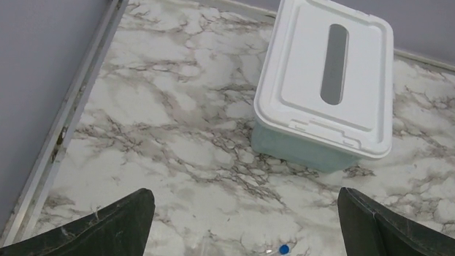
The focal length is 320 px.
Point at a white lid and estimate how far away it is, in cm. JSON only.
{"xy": [301, 108], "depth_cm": 45.4}
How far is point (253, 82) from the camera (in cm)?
64.0
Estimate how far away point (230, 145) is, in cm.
57.2
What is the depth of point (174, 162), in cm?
53.5
